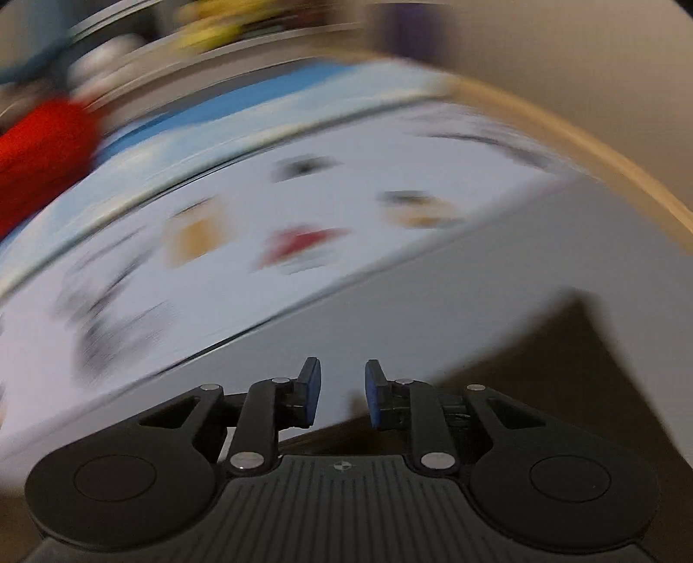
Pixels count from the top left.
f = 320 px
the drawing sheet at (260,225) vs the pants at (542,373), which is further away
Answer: the drawing sheet
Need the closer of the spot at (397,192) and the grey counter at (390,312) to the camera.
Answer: the grey counter at (390,312)
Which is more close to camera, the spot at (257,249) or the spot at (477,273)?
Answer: the spot at (477,273)
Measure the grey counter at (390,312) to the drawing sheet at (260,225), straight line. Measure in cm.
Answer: 18.8 centimeters
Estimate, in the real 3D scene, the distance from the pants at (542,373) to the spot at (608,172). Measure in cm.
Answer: 36.0 centimeters
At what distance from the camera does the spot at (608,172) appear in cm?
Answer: 33.5 centimeters
